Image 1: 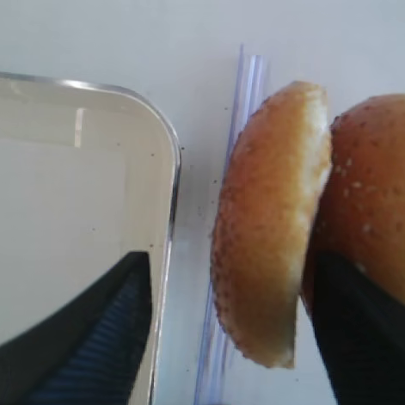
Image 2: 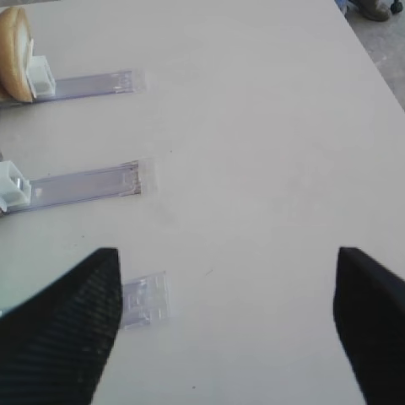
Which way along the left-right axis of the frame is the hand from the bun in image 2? right
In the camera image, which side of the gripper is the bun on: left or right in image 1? right
